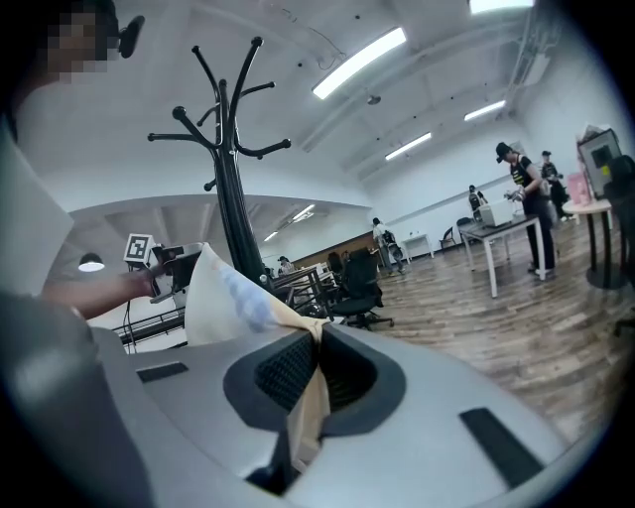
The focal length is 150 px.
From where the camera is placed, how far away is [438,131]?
2656 millimetres

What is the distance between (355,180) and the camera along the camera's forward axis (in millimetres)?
4317

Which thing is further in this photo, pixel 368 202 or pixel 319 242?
pixel 319 242

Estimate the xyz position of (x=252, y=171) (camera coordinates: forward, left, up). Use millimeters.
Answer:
(1823, 928, 1102)

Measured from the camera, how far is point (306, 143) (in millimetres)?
2682

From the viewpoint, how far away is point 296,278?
6.265 ft

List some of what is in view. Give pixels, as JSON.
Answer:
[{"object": "cloth", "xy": [223, 293]}]

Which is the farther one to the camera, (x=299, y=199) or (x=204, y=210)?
(x=204, y=210)

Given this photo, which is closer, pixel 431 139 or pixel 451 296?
pixel 451 296

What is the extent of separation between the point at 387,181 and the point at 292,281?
4372mm

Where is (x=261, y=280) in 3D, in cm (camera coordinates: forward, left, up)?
(22.0, 9.0, -4.5)

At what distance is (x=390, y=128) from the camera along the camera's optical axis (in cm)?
271.3

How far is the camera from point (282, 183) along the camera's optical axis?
2.168 meters

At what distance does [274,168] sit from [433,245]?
4595 millimetres

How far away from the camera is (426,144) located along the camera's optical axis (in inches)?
123.92

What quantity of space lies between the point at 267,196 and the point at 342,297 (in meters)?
1.931

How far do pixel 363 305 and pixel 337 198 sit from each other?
7.939 feet

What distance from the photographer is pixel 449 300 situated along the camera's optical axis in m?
1.524
